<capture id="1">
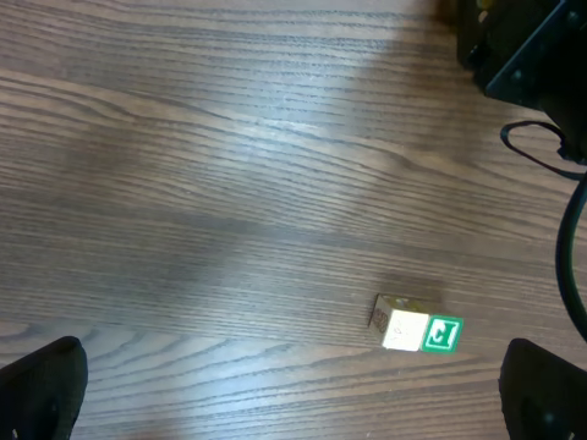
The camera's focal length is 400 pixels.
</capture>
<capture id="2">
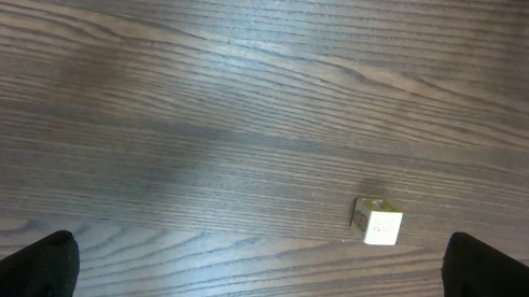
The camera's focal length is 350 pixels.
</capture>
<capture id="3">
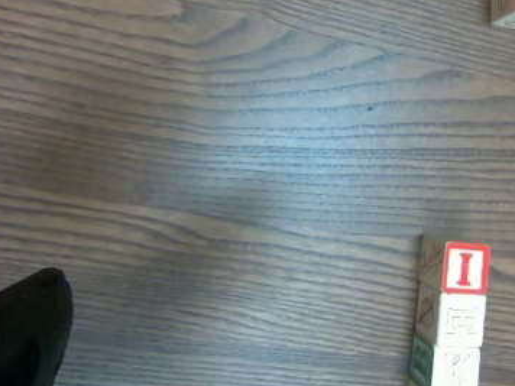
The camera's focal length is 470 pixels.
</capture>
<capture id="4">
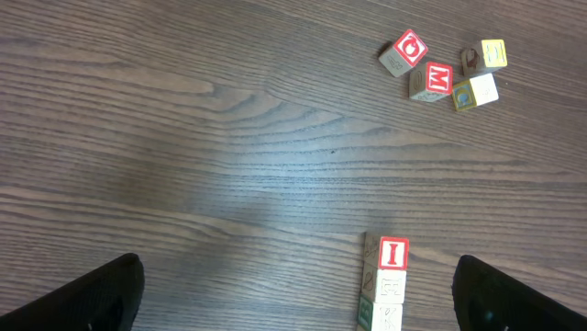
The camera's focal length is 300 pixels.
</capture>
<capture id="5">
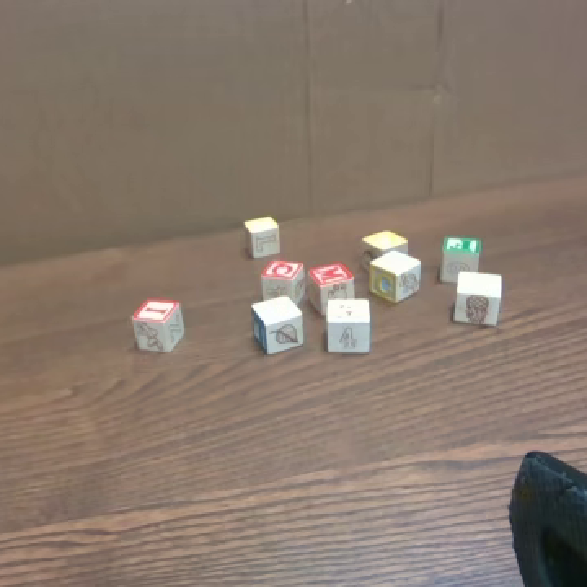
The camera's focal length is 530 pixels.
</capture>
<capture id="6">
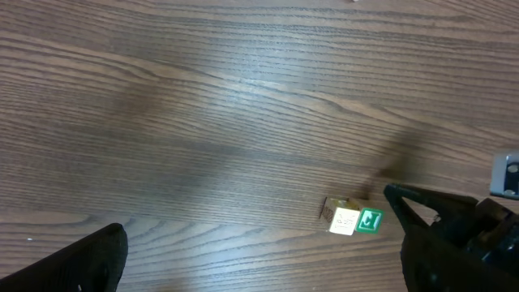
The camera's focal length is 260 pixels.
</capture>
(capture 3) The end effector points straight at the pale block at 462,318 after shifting 9 cm right and 15 cm down.
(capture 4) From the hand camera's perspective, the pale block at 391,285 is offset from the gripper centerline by 15 cm down.
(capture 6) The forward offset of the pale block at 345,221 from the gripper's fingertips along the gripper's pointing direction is 16 cm.
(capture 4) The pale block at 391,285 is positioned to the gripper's right.
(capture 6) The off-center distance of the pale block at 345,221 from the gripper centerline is 9 cm right.
